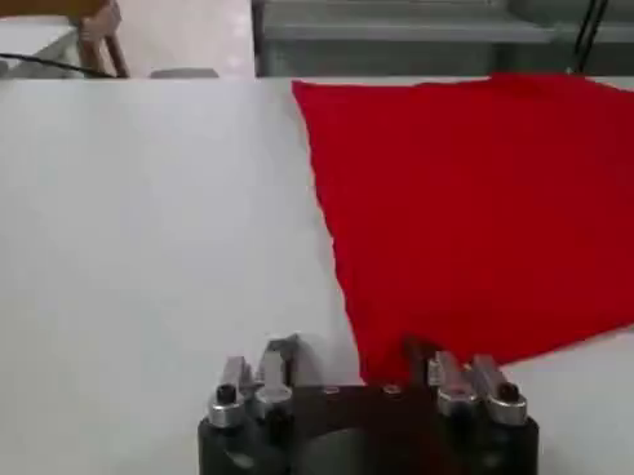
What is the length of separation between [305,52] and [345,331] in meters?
1.534

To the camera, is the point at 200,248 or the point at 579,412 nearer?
the point at 579,412

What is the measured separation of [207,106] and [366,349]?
405 mm

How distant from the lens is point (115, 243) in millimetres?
307

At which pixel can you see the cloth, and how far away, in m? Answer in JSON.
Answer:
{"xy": [533, 220], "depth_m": 0.336}

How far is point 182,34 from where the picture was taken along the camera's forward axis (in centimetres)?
174.2

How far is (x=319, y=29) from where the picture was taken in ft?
4.077

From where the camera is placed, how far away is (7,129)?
458mm

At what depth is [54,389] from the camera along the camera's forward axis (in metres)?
0.212

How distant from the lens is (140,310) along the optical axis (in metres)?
0.256

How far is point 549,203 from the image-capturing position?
1.167 ft

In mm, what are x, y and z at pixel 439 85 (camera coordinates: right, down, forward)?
(173, -214, 597)

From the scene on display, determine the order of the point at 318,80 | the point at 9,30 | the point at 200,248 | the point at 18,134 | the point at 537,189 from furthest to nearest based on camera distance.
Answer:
the point at 9,30, the point at 318,80, the point at 18,134, the point at 537,189, the point at 200,248

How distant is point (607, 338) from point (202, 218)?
285 millimetres

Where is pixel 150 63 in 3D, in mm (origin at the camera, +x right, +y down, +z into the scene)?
(-697, -727, 1802)

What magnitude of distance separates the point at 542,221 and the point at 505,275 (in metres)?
0.084

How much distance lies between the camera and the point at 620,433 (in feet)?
0.644

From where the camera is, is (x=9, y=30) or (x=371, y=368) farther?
(x=9, y=30)
